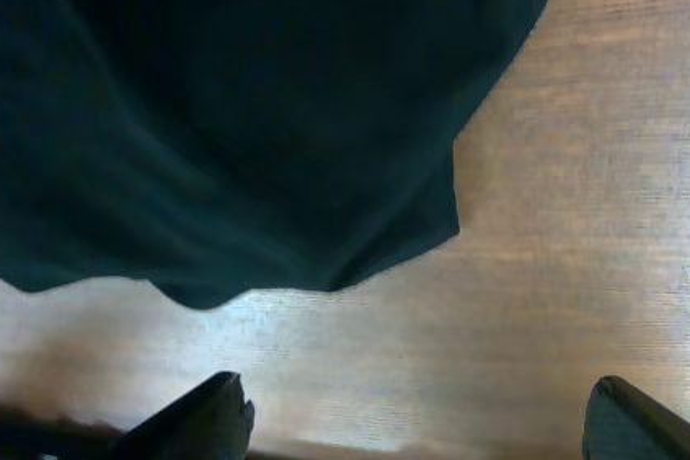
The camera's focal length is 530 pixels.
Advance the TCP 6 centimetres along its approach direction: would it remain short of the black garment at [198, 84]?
Yes.
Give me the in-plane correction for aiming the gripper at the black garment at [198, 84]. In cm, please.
Left by 7.6 centimetres; up by 3.4 centimetres.
